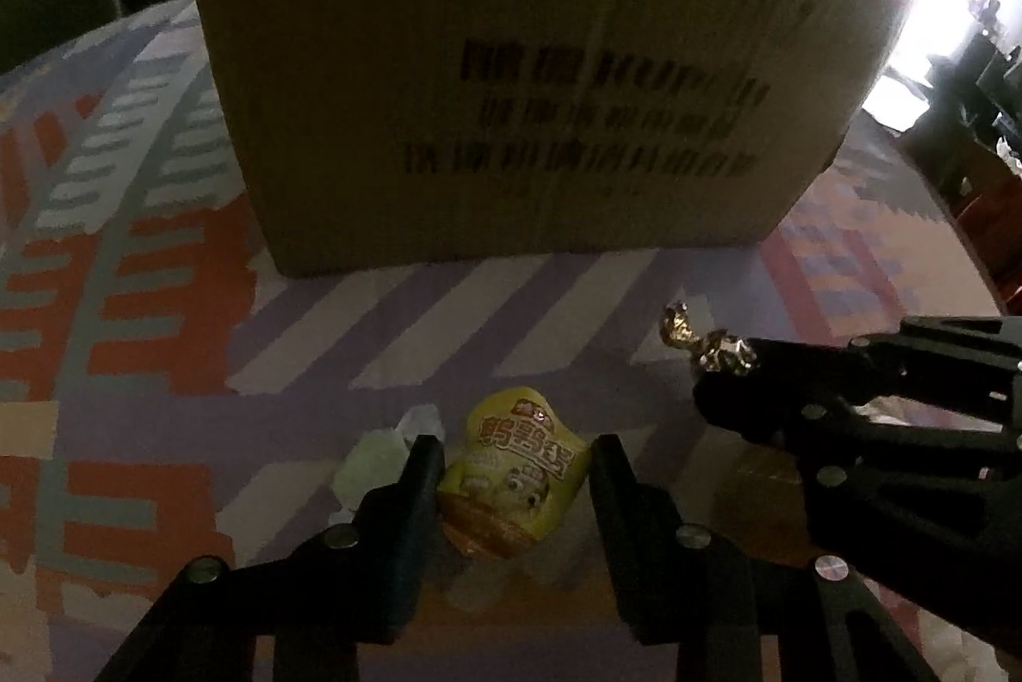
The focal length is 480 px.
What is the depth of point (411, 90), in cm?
11.3
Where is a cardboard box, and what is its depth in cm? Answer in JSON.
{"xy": [463, 51], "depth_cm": 10.6}
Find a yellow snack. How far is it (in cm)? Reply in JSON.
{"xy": [519, 474], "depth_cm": 11.1}
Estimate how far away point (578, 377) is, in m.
0.168
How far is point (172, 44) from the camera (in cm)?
27.9
